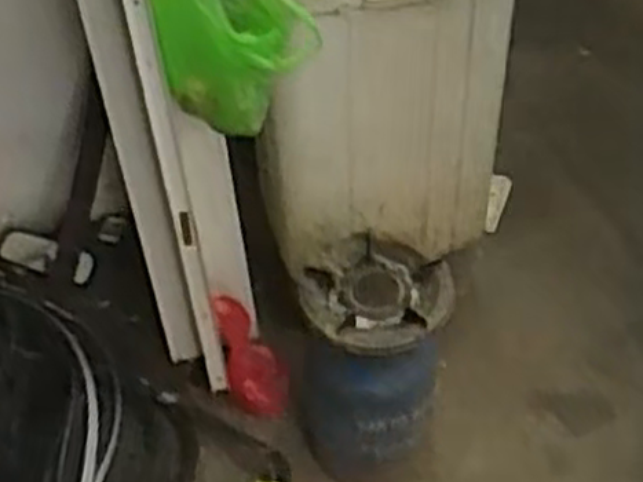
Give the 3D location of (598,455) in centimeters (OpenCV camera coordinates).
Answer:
(42.9, 33.0, 160.3)

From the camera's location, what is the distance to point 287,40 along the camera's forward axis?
1292 millimetres

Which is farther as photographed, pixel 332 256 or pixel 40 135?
pixel 40 135

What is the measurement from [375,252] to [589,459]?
46.7cm

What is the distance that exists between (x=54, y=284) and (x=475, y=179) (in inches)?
30.58

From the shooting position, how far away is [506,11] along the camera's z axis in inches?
57.36

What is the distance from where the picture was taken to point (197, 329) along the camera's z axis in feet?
5.475

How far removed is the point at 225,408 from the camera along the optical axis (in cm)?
174.7

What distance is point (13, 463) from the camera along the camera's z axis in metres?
1.569

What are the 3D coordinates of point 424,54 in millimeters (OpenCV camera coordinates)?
(147, -264, 1463)

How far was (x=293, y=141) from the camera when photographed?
5.006 ft

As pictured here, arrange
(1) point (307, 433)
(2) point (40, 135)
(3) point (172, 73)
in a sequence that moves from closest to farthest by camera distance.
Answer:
(3) point (172, 73) < (1) point (307, 433) < (2) point (40, 135)

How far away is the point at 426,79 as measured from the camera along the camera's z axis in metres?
1.501

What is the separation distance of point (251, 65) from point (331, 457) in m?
0.658

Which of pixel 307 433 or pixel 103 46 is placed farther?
pixel 307 433

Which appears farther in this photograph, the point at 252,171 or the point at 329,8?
the point at 252,171

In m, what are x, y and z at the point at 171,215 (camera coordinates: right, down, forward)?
(-0.199, -0.036, 1.446)

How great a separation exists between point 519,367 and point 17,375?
80.8 cm

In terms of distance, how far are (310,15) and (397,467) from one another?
70.2cm

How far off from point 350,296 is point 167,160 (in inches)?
12.43

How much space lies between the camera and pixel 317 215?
1614 mm

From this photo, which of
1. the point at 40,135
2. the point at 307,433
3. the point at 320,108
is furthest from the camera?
the point at 40,135

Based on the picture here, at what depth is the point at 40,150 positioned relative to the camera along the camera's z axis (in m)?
1.820
